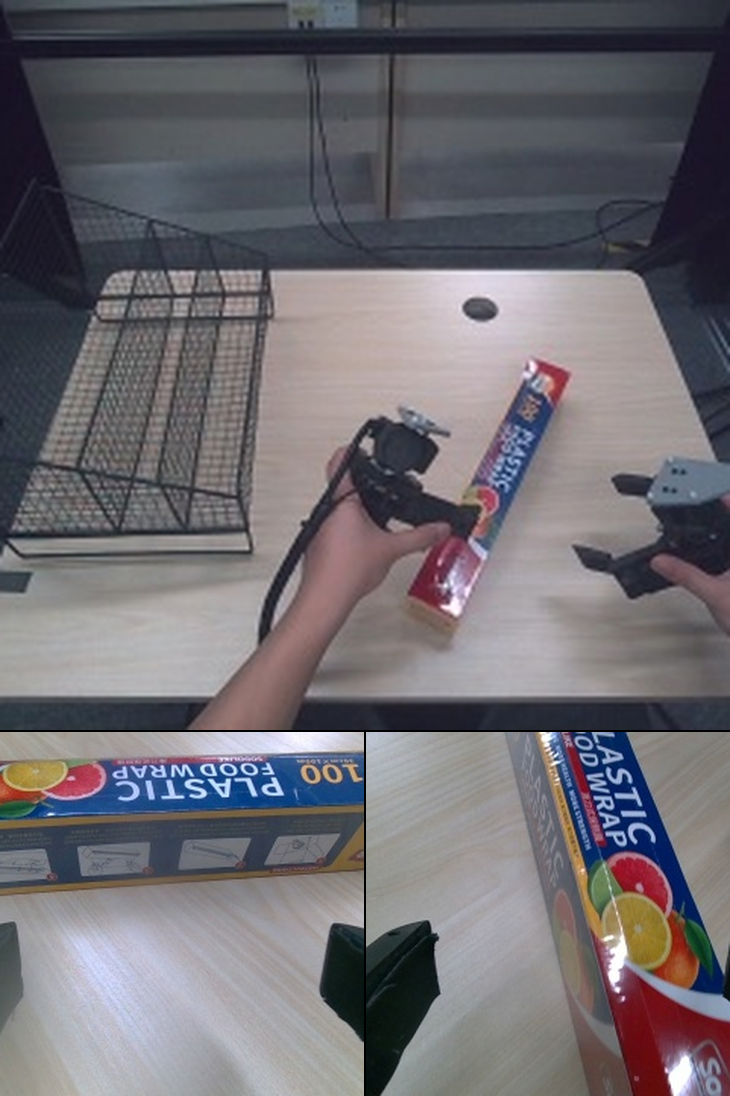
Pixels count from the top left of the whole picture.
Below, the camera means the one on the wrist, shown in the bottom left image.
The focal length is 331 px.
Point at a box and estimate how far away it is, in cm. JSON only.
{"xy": [123, 816], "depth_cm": 15.2}
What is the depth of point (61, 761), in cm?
16.8
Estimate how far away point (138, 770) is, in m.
0.167
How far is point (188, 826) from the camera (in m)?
0.162
